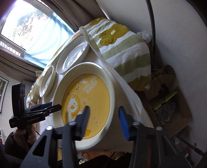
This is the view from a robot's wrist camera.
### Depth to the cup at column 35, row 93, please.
Roughly 13.5 inches.

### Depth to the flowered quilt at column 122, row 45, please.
Roughly 16.9 inches.

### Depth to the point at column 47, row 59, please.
Roughly 51.9 inches.

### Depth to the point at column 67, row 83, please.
Roughly 8.7 inches.

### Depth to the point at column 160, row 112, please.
Roughly 23.2 inches.

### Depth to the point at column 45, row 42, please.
Roughly 40.1 inches.

